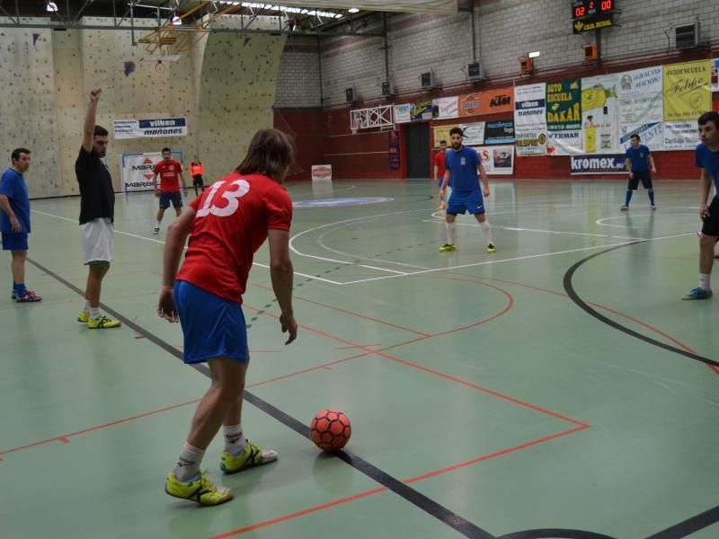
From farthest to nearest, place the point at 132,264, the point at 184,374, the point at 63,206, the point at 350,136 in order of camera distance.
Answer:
the point at 350,136 > the point at 63,206 > the point at 132,264 > the point at 184,374

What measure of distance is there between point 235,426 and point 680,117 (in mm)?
25366

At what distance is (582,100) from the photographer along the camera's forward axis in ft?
95.1

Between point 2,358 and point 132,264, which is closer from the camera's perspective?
point 2,358

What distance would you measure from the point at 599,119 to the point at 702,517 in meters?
27.4

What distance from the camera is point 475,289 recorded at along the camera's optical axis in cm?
882

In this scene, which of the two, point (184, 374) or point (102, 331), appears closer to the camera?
point (184, 374)

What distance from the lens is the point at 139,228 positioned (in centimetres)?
1875

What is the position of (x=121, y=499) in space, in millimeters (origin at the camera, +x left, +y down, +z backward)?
(1255, 1217, -3764)

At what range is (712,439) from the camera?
4126 mm

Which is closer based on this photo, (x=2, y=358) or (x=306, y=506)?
(x=306, y=506)

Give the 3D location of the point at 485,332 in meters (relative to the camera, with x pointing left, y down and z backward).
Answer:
(-1.21, 0.61, -6.78)

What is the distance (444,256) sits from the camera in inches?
455

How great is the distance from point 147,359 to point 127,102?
34.1 m

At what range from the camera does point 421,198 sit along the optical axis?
24.6 metres

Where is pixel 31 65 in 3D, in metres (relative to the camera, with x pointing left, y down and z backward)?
(15.96, -9.94, -34.71)

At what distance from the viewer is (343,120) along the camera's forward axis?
43828mm

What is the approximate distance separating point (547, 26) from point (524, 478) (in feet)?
95.6

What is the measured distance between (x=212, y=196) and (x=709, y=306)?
5786mm

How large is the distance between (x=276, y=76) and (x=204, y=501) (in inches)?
1485

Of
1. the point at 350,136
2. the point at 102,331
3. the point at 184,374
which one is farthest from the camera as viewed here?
the point at 350,136

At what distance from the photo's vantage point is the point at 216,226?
140 inches

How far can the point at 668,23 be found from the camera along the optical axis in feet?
83.1
